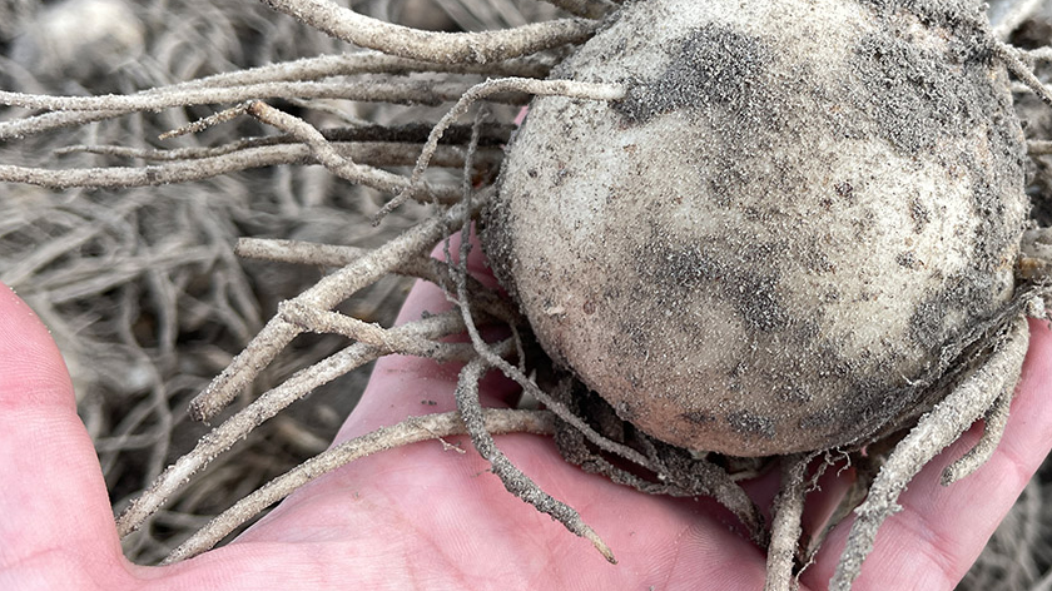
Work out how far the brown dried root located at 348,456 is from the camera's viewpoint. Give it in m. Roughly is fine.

0.19

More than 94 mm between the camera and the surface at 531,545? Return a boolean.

True

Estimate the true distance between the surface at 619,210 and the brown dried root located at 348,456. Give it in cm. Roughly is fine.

5

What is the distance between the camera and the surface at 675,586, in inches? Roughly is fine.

8

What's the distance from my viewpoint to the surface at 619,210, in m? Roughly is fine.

0.19

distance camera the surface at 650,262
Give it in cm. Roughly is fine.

18

